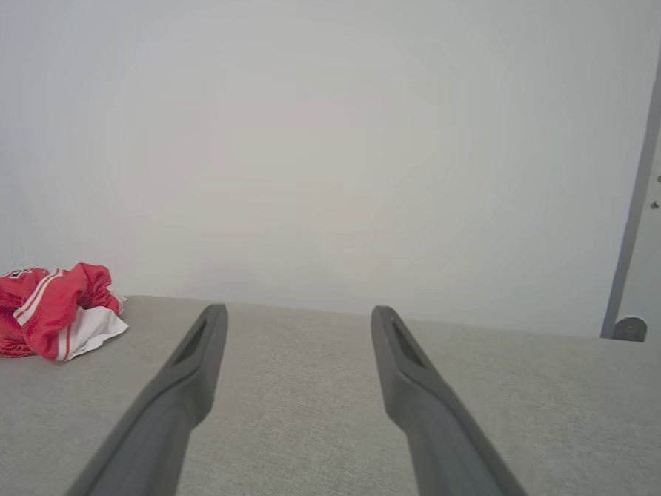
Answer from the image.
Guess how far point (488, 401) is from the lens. 305 millimeters
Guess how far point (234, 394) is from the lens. 328 millimeters
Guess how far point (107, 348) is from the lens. 427 millimeters
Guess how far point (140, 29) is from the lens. 599 millimeters
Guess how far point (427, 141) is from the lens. 547 millimeters
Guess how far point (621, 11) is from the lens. 426 millimeters
